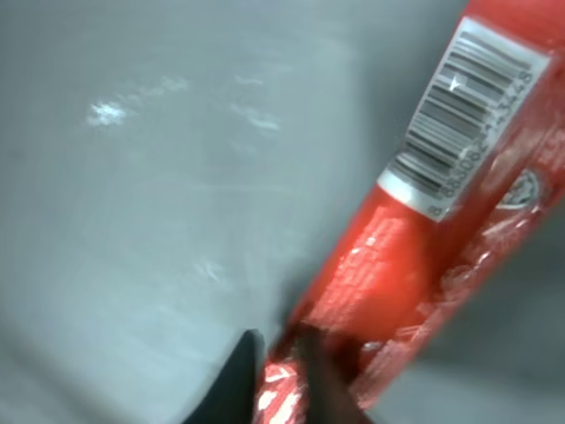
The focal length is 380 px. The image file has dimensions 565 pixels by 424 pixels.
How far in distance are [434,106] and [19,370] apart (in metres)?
0.18

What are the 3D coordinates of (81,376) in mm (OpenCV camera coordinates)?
(-75, 61, 141)

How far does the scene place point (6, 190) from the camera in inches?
4.86

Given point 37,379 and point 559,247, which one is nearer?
point 559,247

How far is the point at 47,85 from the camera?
0.350 feet

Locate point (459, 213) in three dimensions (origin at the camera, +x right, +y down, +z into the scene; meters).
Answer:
(0.035, 0.000, 0.075)

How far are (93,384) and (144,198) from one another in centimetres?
8.1

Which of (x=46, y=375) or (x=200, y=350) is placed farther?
(x=46, y=375)

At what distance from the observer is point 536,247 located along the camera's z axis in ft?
0.26

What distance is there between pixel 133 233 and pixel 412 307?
8.0 centimetres

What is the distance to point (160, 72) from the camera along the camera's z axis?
96mm

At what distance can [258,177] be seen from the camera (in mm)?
96

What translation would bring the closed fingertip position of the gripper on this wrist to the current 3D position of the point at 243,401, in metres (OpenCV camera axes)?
(-0.005, -0.003, -0.032)

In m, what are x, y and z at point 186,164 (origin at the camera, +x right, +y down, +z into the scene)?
(-0.025, -0.013, 0.102)

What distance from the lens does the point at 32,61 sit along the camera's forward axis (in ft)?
0.35

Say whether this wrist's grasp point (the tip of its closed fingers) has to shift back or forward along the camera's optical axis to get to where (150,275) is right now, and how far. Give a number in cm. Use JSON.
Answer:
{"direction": "forward", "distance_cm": 2.1}

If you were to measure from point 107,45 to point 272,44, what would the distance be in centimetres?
4.5

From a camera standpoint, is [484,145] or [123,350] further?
[123,350]

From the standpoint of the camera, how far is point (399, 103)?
82 mm

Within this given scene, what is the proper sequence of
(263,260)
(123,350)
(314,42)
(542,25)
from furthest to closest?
(123,350) > (263,260) > (314,42) > (542,25)

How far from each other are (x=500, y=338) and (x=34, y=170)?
5.40 inches

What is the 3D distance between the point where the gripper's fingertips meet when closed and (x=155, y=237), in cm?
4.7

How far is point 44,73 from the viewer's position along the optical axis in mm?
106

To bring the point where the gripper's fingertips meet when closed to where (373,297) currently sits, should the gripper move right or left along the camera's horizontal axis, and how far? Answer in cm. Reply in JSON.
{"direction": "right", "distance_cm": 2.2}

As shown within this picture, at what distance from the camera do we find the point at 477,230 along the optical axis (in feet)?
0.25

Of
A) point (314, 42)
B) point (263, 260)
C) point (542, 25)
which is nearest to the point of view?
point (542, 25)

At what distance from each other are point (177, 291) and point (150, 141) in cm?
4.5
